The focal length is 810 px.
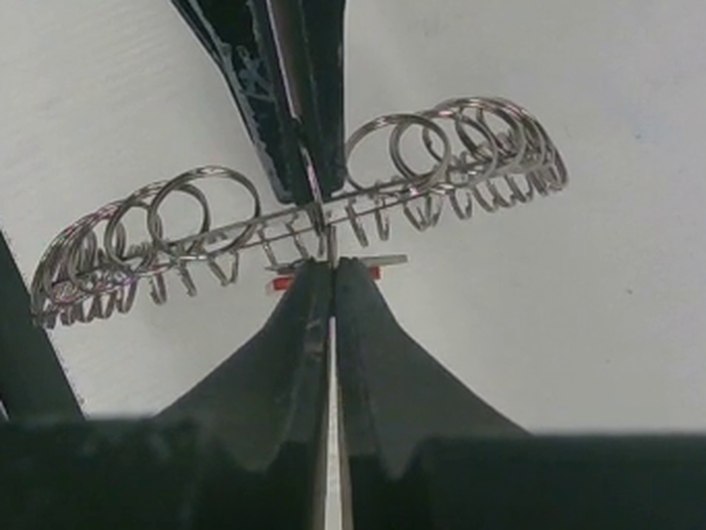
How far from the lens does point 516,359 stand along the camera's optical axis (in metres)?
0.394

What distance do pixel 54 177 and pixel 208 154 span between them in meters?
0.072

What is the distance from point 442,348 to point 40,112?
0.724 feet

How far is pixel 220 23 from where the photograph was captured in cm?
12.2

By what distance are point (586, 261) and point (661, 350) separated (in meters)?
0.057

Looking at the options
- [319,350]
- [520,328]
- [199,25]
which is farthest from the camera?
[520,328]

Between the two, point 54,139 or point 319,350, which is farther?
point 54,139

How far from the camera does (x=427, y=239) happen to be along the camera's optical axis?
1.284 feet

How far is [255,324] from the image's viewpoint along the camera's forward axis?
38.2cm

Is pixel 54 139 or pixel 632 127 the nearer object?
pixel 54 139

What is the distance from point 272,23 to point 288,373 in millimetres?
63

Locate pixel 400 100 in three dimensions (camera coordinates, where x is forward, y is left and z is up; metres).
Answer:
(0.392, -0.023, 0.081)

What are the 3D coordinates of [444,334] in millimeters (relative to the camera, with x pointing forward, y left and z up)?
(391, -43, -32)

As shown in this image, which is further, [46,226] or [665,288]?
[665,288]

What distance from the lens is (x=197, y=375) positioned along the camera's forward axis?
1.244 feet

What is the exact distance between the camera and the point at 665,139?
404mm

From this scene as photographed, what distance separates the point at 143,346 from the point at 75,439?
13.95 inches

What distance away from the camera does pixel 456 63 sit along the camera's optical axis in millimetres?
395

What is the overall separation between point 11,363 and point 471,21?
273 millimetres

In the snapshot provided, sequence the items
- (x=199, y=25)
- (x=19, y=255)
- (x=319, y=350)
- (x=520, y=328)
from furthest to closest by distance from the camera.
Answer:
(x=520, y=328) → (x=19, y=255) → (x=199, y=25) → (x=319, y=350)

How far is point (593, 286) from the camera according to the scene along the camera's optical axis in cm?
39.9

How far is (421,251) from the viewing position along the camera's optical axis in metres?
0.391

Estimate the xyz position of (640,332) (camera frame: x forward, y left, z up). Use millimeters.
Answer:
(401, -140, -32)
